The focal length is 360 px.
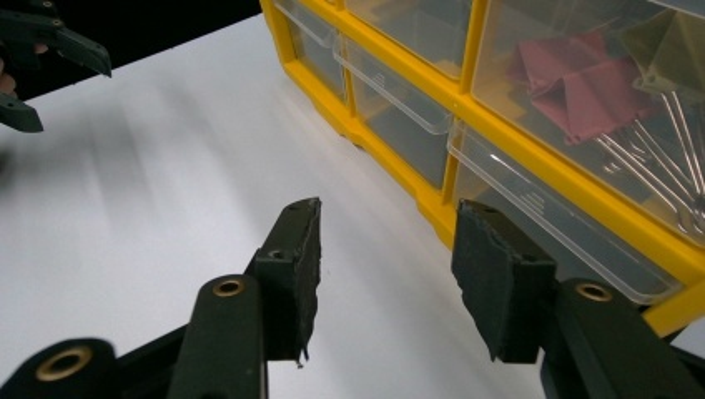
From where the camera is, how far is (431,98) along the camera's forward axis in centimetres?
20.4

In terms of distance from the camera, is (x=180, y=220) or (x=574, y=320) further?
(x=180, y=220)

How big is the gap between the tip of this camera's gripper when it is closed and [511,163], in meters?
0.09

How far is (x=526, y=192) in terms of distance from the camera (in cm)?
17.0

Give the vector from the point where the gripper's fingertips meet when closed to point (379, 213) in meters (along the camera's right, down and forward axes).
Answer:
(0.013, 0.005, 0.178)

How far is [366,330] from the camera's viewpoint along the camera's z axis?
236 mm

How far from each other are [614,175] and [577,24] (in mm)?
58

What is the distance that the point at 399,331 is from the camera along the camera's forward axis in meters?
0.23

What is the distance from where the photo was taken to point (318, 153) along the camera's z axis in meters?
0.34

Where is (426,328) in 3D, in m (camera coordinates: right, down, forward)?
(0.048, 0.083, 0.232)

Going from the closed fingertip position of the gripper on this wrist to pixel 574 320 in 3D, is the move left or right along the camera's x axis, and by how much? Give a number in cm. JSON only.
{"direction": "right", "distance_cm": 2.8}

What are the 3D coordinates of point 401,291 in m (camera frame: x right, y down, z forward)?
(0.034, 0.064, 0.249)

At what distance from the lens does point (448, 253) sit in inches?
10.34

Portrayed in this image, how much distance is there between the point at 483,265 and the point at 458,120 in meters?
0.13

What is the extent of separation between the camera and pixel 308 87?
1.198 ft

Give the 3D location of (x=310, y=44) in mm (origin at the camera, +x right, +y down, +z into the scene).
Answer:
(-39, -145, 337)

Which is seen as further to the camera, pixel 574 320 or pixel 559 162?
pixel 559 162

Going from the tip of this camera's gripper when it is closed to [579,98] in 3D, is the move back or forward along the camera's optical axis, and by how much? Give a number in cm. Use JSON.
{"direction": "forward", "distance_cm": 2.5}

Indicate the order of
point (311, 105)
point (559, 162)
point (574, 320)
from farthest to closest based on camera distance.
point (311, 105) → point (559, 162) → point (574, 320)

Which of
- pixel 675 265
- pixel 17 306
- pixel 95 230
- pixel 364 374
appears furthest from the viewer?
pixel 95 230

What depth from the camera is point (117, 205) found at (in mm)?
328

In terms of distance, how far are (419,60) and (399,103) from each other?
0.03 metres

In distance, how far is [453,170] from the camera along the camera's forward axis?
0.23m

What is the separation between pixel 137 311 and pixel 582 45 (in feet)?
1.01

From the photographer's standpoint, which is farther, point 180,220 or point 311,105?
point 311,105

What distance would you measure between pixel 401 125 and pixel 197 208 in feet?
0.62

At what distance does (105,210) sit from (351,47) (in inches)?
10.33
